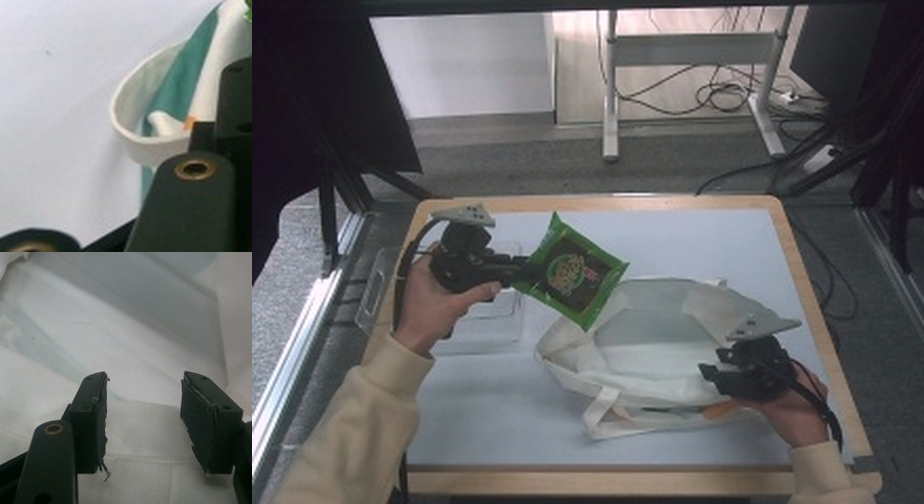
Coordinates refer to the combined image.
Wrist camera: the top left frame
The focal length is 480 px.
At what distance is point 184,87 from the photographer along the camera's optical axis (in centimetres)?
32.1

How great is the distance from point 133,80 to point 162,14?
0.312ft

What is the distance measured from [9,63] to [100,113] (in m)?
0.073

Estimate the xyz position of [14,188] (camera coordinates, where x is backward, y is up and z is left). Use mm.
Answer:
(-314, -37, 63)

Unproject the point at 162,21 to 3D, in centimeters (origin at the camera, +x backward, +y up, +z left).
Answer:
(-38.9, 8.4, -2.9)

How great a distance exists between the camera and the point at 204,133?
9.3 cm

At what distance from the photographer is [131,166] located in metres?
0.322

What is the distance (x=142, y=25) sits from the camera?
385 millimetres

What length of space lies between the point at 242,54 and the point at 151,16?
126 mm

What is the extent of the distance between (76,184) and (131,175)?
0.109 feet

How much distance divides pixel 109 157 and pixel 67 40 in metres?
0.102

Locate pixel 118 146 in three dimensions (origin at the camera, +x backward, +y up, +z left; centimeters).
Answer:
(-32.9, -1.4, 0.4)

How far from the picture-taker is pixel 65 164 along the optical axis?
0.322m

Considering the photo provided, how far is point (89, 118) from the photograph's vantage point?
0.340 meters

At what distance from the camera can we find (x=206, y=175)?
2.96 inches

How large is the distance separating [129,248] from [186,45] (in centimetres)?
29.5

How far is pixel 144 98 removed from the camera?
0.330 m

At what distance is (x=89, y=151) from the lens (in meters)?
0.327
